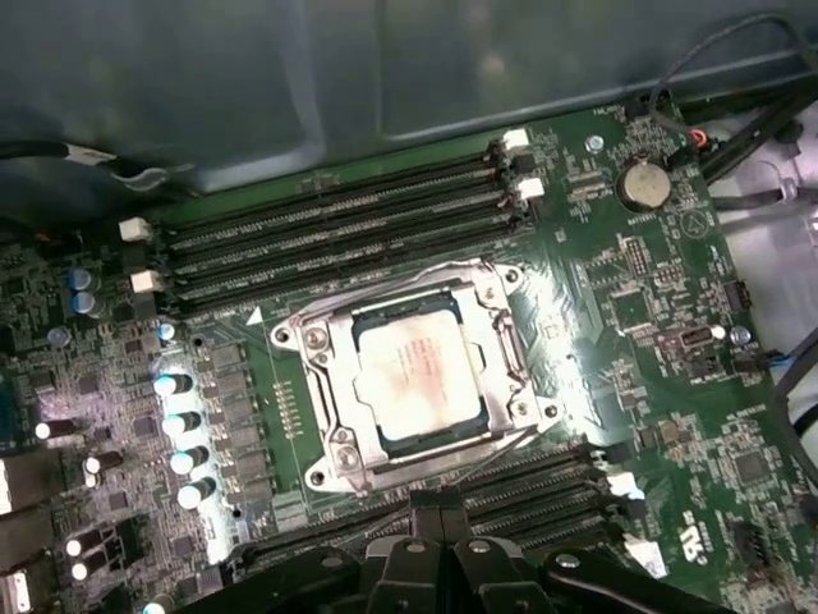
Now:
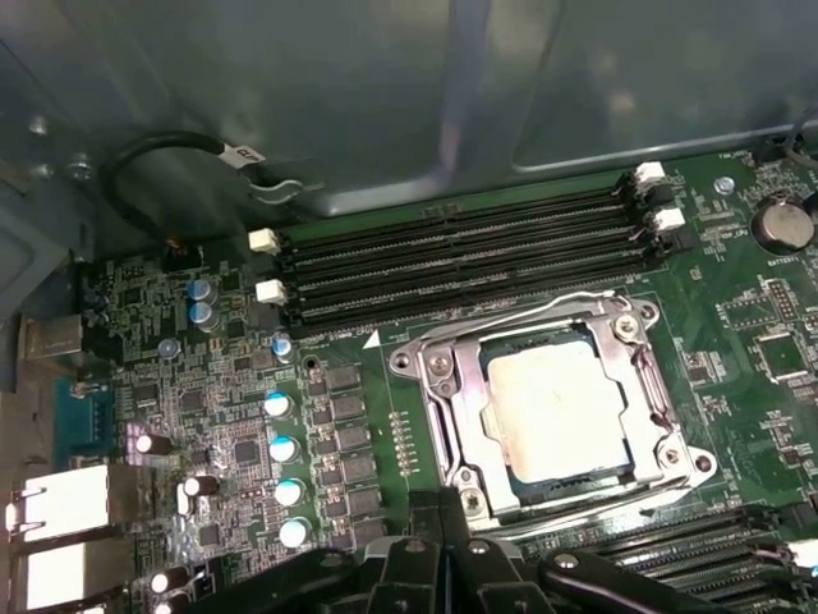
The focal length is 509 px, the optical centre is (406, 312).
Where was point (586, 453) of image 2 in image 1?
[446, 411]
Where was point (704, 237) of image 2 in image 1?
[572, 198]
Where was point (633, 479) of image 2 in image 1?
[487, 430]
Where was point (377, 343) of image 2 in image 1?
[259, 319]
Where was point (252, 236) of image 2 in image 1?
[123, 226]
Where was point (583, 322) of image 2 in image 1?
[449, 291]
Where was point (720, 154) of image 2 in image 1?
[594, 109]
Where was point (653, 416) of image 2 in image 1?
[510, 373]
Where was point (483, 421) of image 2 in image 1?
[356, 388]
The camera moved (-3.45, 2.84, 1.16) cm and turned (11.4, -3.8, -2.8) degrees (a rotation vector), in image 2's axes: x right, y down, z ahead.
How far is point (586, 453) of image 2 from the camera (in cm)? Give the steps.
In image 1: (446, 411)
Lens distortion: small
Without the rotation = (446, 411) rotated by (-11.4, 3.8, 2.8) degrees = (476, 526)
Disparity in x = 476 - 586 = -110 px
Pixels from centre = 476 - 406 = 70 px
Depth = (focal length * move right - pixels from centre * move ahead) / disparity = (509 * (-3.45) - 70 * 1.16) / (-110) = (-1756.05 - 81.2) / (-110) = -1837.25 / (-110) = 16.7 cm
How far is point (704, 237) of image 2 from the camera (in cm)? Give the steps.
In image 1: (572, 198)
Lens distortion: small
Without the rotation = (572, 198) rotated by (-11.4, 3.8, 2.8) degrees = (609, 309)
Disparity in x = 609 - 704 = -95 px
Pixels from centre = 609 - 406 = 203 px
Depth = (focal length * move right - pixels from centre * move ahead) / disparity = (509 * (-3.45) - 203 * 1.16) / (-95) = (-1756.05 - 235.48) / (-95) = -1991.53 / (-95) = 21.0 cm
